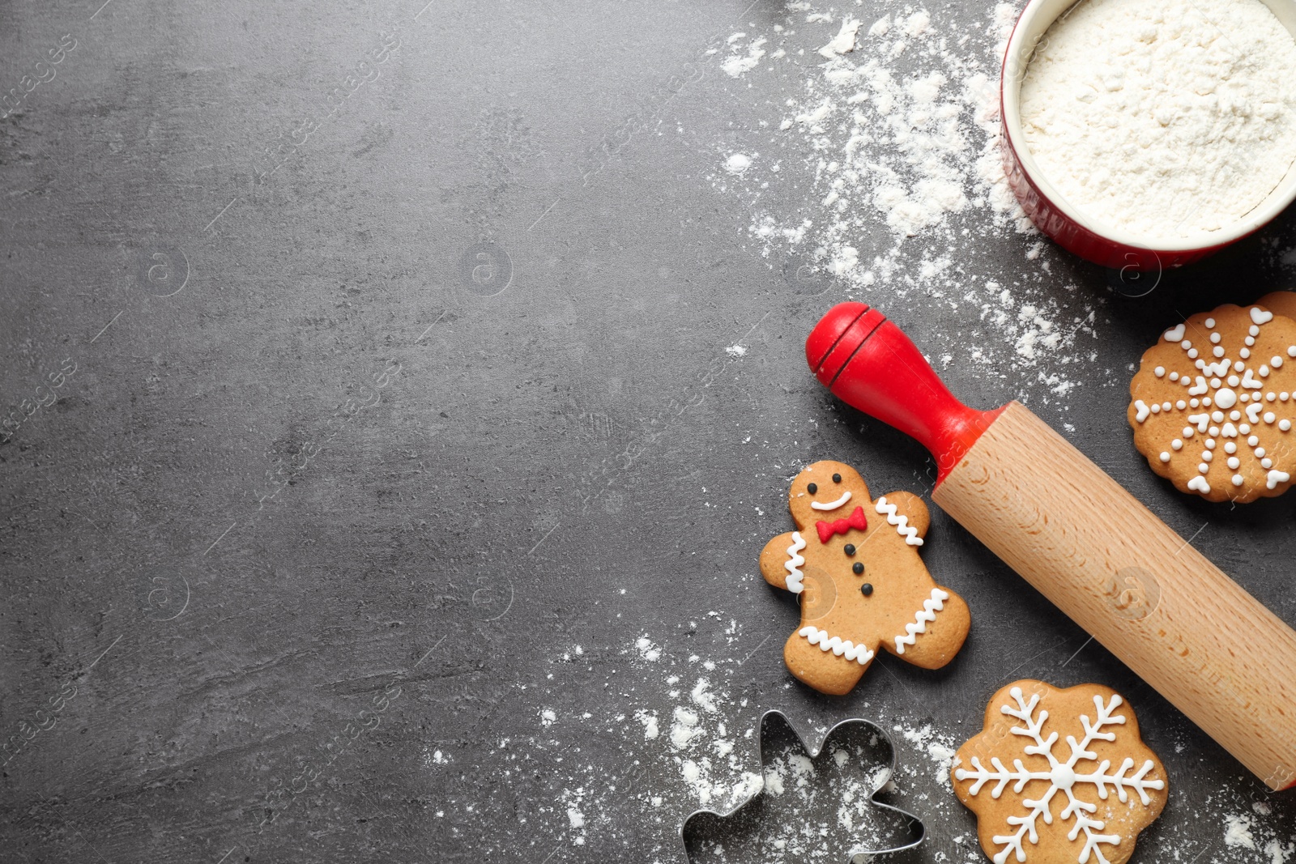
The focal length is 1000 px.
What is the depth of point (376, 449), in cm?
45.7
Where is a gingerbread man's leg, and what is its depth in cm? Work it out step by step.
Position in the image: (822, 666)
Edge pixels: (783, 649), (857, 682)
Size in the image = √((857 - 783)² + (682 - 649)²) = 81 px
True size ≈ 3.4 cm
Distance = focal length · true size / size in the image = 1000 · 3.4 / 81 = 42.0 cm
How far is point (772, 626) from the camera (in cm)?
44.0
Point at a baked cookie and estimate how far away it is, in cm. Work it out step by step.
Position in the image: (859, 580)
Edge pixels: (810, 466), (901, 658)
Size in the image = √((901 - 810)² + (658 - 466)²) = 212 px
True size ≈ 9.1 cm
Distance = focal length · true size / size in the image = 1000 · 9.1 / 212 = 42.9 cm
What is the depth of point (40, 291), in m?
0.477
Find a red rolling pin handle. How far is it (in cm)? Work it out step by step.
Position in the image: (892, 381)
Edge pixels: (820, 321), (969, 446)
Size in the image = √((969 - 820)² + (446 - 321)²) = 194 px
True size ≈ 8.0 cm
Distance = focal length · true size / size in the image = 1000 · 8.0 / 194 = 41.2 cm
